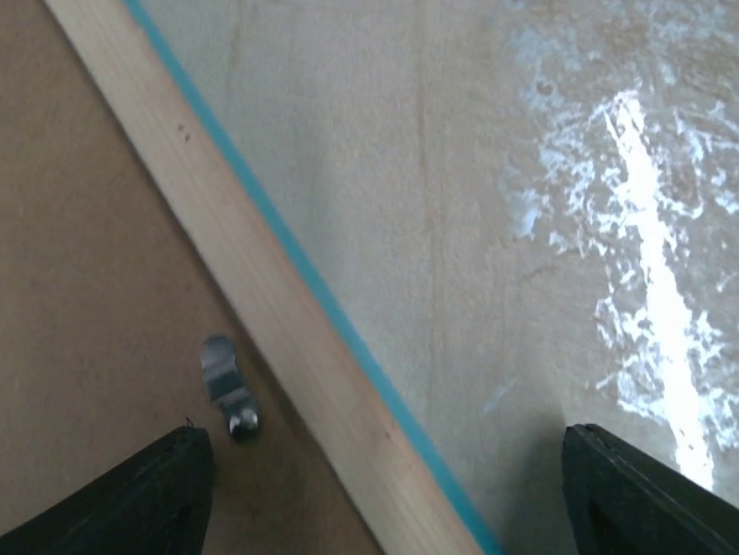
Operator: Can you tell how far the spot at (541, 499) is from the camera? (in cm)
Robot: 9.8
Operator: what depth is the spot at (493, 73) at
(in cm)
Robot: 11.3
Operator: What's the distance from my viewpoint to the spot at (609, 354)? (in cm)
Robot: 10.0
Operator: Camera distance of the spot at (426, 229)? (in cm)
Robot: 11.0
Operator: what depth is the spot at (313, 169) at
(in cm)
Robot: 11.6
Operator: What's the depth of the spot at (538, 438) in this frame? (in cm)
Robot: 10.0
